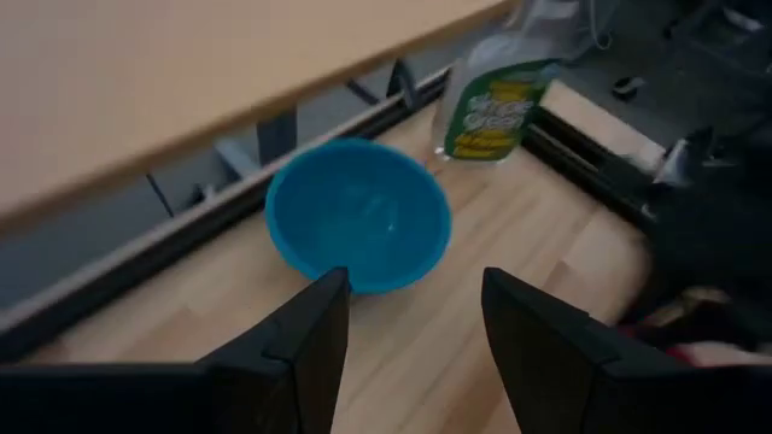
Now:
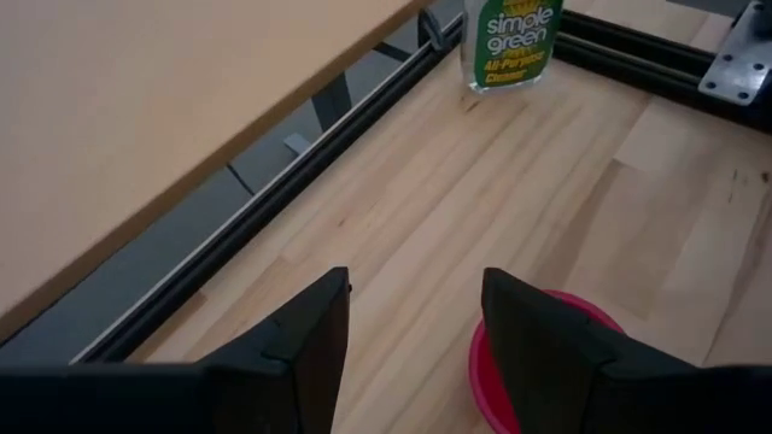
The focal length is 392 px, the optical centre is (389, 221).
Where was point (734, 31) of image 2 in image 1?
[667, 164]
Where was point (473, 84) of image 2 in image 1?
[438, 151]
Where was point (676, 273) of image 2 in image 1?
hidden
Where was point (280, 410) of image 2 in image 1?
on the gripper
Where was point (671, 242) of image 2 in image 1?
hidden
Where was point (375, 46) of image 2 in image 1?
[347, 83]
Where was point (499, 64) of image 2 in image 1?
[471, 139]
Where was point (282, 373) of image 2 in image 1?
on the gripper
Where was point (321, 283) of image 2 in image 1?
on the gripper
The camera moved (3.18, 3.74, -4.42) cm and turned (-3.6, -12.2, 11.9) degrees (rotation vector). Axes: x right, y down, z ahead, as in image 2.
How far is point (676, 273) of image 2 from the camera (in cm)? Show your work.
Match in image 1: hidden, so can't triangulate
Depth: about 34.6 cm
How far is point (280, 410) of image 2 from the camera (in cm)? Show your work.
Match in image 1: it moves with the camera, so can't triangulate
Depth: about 5.3 cm
